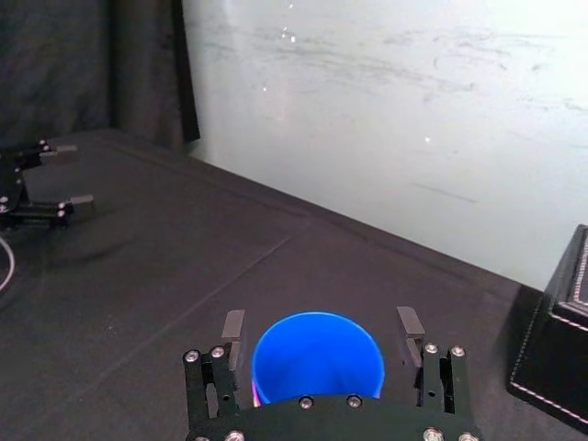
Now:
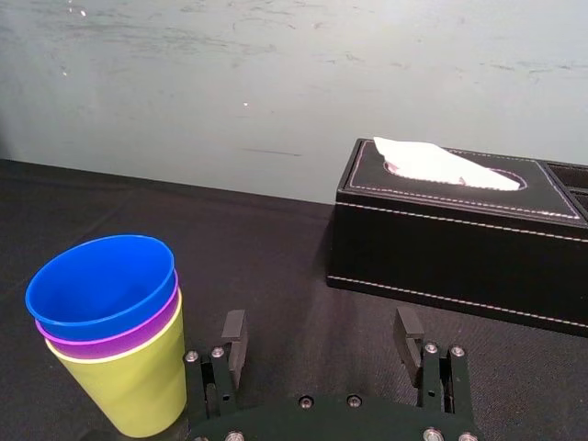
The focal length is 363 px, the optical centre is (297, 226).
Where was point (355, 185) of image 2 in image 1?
[582, 299]
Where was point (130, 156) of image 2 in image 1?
[302, 169]
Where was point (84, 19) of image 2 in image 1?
[293, 44]
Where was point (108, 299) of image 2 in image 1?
[303, 366]
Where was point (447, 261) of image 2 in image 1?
out of view
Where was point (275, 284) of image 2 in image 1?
hidden
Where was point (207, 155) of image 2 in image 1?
[374, 182]
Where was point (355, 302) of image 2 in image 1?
[542, 426]
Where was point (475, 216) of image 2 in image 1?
out of view
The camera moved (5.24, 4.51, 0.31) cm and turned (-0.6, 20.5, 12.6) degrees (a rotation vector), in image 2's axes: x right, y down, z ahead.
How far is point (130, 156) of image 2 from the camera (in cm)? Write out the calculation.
In image 1: (302, 169)
Lens distortion: small
Without the rotation = (302, 169) rotated by (0.6, -20.5, -12.6) degrees = (154, 176)
Shift in x = 154 − 130 = 24 px
Pixels from centre = 154 − 297 = -143 px
Depth = (focal length × move right − pixels from centre × move ahead) / shift = (363 × 5.24 − (-143) × 0.31) / 24 = (1902.12 − (-44.33)) / 24 = 1946.45 / 24 = 81.1 cm
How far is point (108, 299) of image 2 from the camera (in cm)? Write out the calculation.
In image 1: (303, 366)
Lens distortion: small
Without the rotation = (303, 366) rotated by (0.6, -20.5, -12.6) degrees = (202, 378)
Shift in x = 202 − 108 = 94 px
Pixels from centre = 202 − 297 = -95 px
Depth = (focal length × move right − pixels from centre × move ahead) / shift = (363 × 5.24 − (-95) × 0.31) / 94 = (1902.12 − (-29.45)) / 94 = 1931.57 / 94 = 20.5 cm
